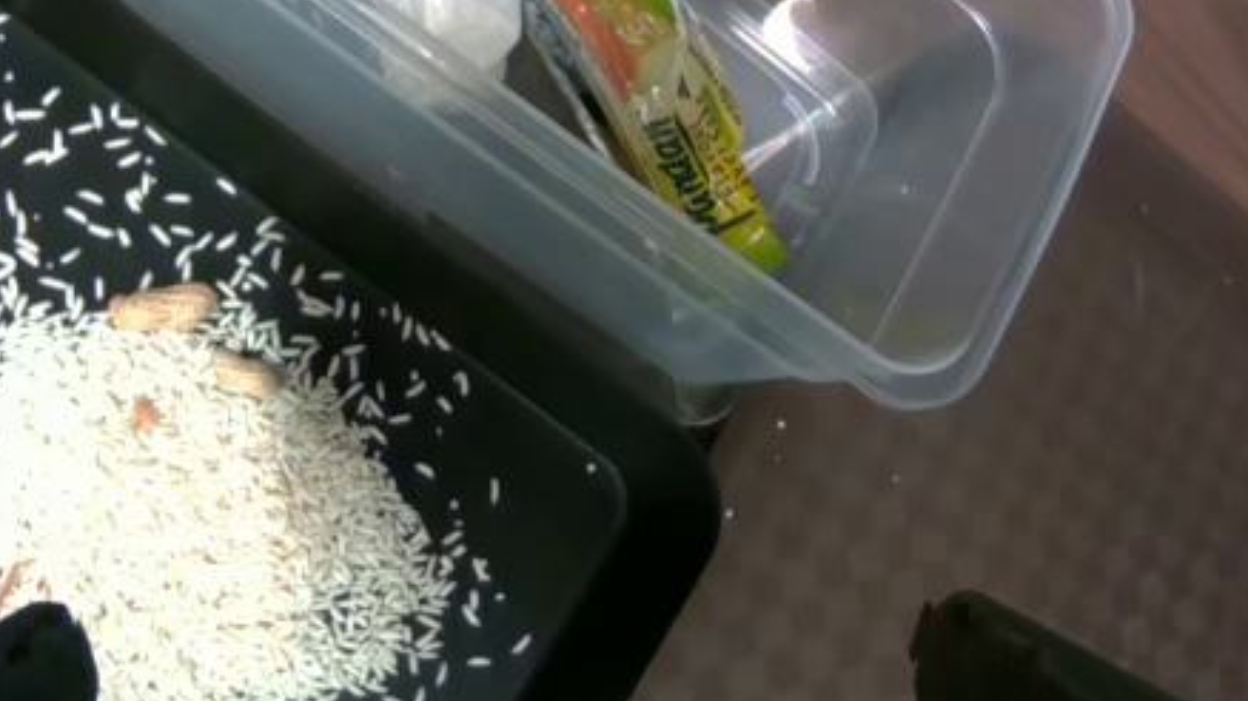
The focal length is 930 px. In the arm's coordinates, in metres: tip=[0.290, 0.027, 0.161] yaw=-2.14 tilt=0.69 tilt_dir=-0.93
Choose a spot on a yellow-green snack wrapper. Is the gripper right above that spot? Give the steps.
Yellow-green snack wrapper: pixel (633, 47)
Going straight down, the gripper lands at: (316, 549)
Error right in the picture ~ 0.084 m
Error up in the picture ~ 0.147 m
Picture right, in the arm's axes = (cos(yaw), sin(yaw)) = (cos(-2.14), sin(-2.14)) = (-0.539, -0.842)
Picture up, in the arm's axes = (-sin(yaw), cos(yaw)) = (0.842, -0.539)
Move = error right * picture right + error up * picture up = 0.084 * (-0.539, -0.842) + 0.147 * (0.842, -0.539) = (0.078, -0.150) m
Goal = tip + move = (0.290, 0.027) + (0.078, -0.150) = (0.368, -0.123) m
Length of the move = sqrt(0.078**2 + (-0.150)**2) = 0.169 m
Lined up (within 0.02 m)? 0.169 >= 0.02, so no
